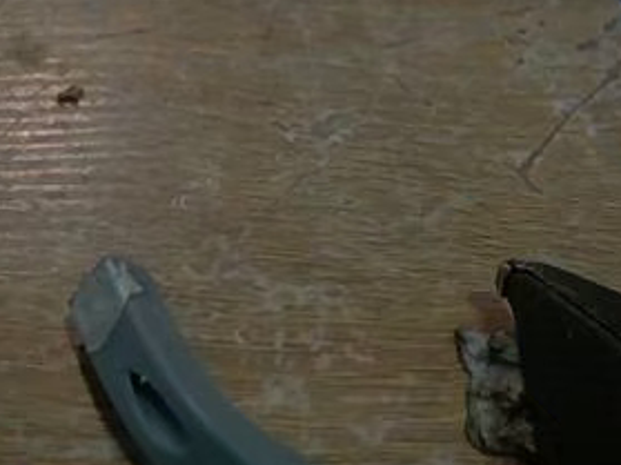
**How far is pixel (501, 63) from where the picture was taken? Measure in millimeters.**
148 millimeters

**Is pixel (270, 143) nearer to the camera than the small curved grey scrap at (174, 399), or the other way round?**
the small curved grey scrap at (174, 399)

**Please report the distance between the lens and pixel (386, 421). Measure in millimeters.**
107 millimeters

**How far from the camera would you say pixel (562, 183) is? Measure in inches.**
5.2 inches

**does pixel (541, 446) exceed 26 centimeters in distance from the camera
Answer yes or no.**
no

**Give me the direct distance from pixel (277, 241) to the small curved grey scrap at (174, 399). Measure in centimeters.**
3.0 centimeters

